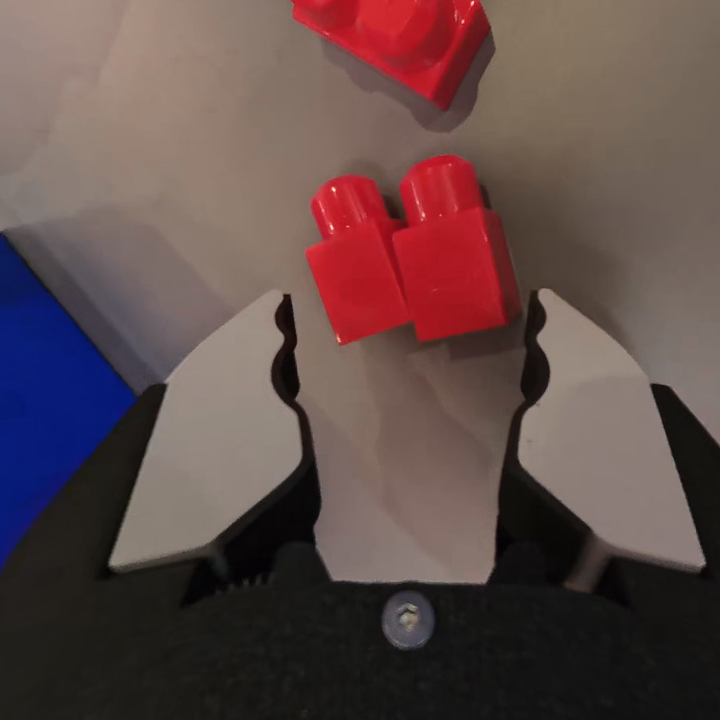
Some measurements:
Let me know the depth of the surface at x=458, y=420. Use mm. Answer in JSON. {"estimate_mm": 178}
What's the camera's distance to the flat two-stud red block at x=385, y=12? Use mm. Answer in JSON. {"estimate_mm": 114}
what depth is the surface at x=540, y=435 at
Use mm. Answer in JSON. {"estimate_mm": 75}
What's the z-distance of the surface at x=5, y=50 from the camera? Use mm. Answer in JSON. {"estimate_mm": 256}
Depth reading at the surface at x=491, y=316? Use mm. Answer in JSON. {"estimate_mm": 132}
